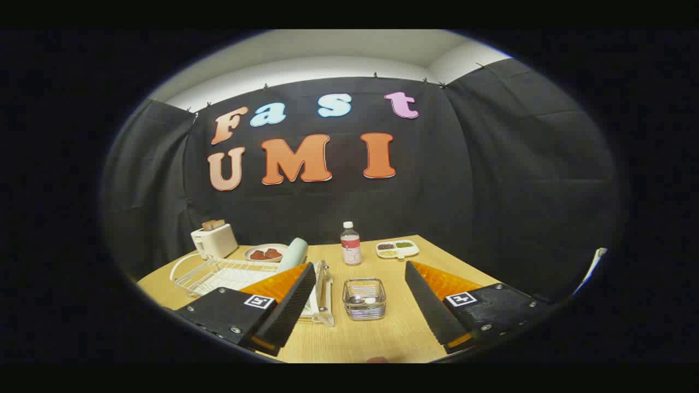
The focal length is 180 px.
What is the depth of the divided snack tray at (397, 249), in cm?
68.7
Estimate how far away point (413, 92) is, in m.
0.762
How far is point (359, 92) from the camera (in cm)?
76.0
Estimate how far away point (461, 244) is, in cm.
81.4
